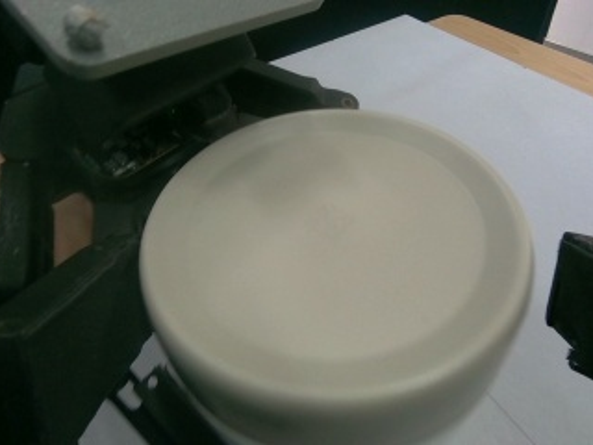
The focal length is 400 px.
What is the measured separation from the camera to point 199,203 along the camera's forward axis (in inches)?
3.43

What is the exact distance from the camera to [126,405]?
0.23 meters

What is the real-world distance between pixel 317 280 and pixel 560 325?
0.05m

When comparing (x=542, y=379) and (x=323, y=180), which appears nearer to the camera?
(x=323, y=180)

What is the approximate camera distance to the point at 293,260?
0.08 m

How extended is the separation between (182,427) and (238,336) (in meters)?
0.18

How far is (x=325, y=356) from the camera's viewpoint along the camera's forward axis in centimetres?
6.4

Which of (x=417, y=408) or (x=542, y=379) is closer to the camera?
(x=417, y=408)

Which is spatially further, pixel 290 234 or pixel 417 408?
pixel 290 234

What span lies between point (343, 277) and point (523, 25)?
1415 mm

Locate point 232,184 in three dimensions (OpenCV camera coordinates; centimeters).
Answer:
(-1.4, -0.8, 9.0)

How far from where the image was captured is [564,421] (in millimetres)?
199

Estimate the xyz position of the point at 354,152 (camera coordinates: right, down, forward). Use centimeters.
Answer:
(1.4, -1.6, 9.5)

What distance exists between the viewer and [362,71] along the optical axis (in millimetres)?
460

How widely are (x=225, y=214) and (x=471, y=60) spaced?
47.0 cm

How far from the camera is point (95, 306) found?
7.0 centimetres

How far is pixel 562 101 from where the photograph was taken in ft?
1.27

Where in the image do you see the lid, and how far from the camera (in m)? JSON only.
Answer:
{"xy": [336, 258], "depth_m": 0.077}
